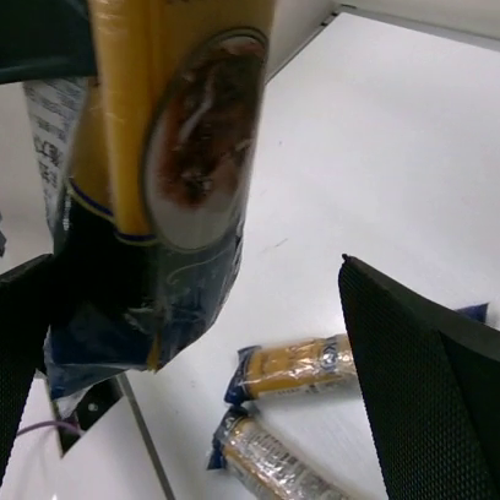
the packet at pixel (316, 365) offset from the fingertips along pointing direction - 11.6 centimeters
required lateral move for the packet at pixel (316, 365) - right
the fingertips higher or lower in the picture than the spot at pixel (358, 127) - lower
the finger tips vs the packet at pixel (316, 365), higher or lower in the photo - higher
